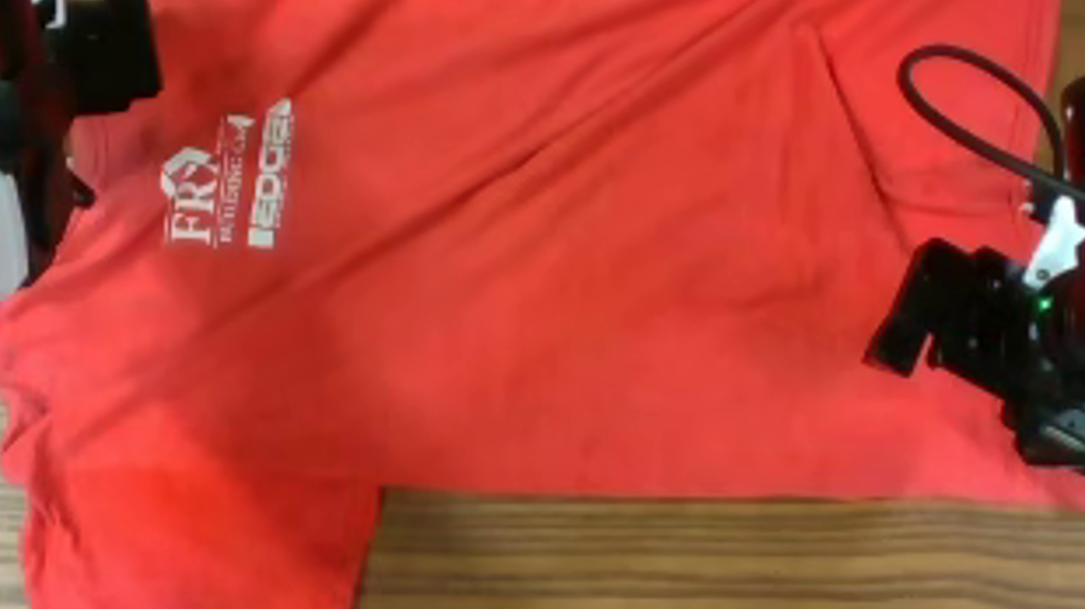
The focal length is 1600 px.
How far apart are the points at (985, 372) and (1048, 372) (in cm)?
3.2
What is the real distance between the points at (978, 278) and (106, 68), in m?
0.462
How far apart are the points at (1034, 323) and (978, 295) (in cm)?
3.8
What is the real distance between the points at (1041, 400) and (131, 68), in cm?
50.5
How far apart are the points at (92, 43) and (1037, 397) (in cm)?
51.0
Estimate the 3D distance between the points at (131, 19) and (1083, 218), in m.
0.502
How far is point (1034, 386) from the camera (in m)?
0.725
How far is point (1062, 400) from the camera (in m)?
0.723
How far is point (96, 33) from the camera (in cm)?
84.7
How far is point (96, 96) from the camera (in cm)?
86.6
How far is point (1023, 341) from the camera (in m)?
0.719
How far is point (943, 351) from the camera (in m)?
0.731
